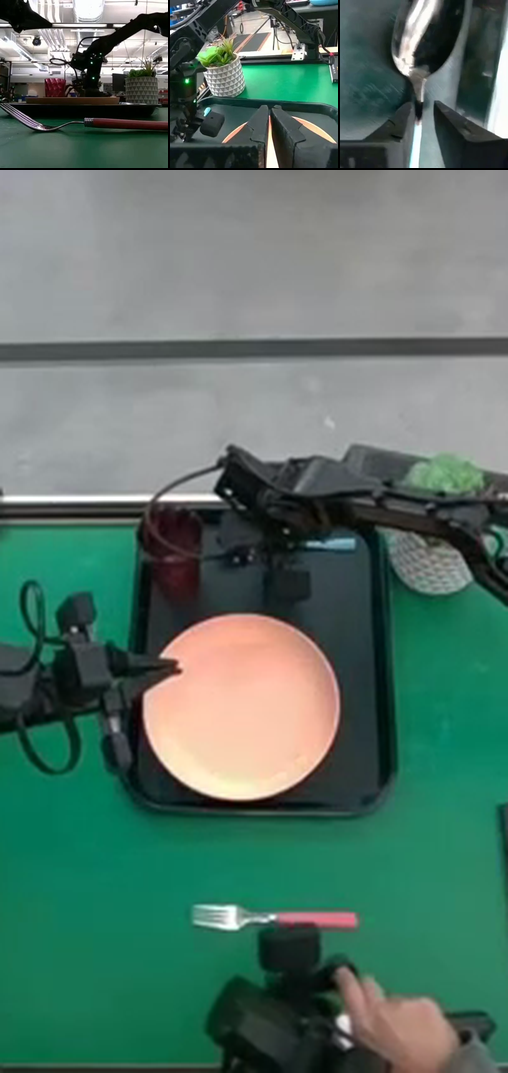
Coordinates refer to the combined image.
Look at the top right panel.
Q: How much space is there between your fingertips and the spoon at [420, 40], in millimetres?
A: 49 mm
